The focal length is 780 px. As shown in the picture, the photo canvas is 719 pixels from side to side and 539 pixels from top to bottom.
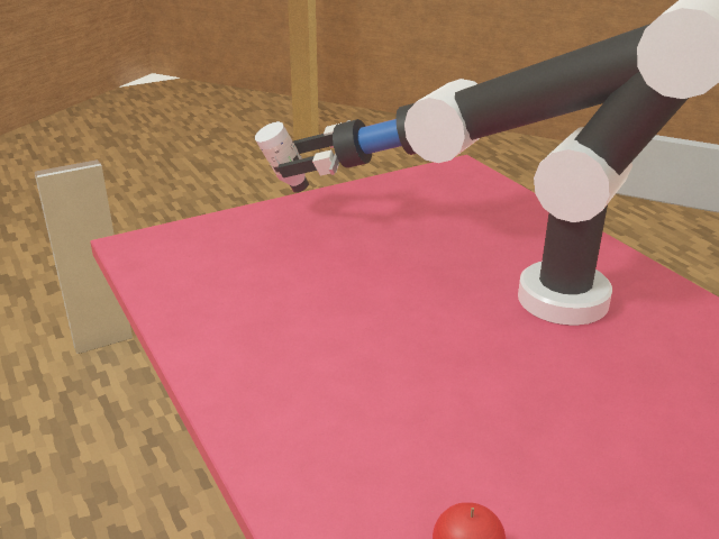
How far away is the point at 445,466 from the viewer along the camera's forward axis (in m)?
0.816

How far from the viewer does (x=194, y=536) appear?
1830 mm

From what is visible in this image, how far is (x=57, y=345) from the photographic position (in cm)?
247.7

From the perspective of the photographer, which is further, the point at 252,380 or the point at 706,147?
the point at 706,147

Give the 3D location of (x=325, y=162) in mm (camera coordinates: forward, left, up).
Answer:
(1175, 52, 162)

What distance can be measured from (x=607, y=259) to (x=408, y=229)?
31.5cm

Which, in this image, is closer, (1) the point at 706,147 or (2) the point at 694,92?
(2) the point at 694,92

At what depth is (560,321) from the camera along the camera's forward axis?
1.034 metres

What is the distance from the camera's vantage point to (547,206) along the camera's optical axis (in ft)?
3.212

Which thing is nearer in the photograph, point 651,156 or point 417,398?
point 417,398

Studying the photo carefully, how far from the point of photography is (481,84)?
3.458 ft

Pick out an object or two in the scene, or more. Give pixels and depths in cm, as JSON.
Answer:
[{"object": "bottle", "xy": [281, 153], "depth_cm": 121.2}]

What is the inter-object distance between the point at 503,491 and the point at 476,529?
4.88 inches

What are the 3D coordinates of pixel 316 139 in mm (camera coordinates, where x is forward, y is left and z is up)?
(1238, 69, 207)

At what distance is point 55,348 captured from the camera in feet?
8.074

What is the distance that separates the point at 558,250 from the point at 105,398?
5.388ft

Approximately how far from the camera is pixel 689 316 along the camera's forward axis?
1060 millimetres

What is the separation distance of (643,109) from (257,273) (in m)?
0.577
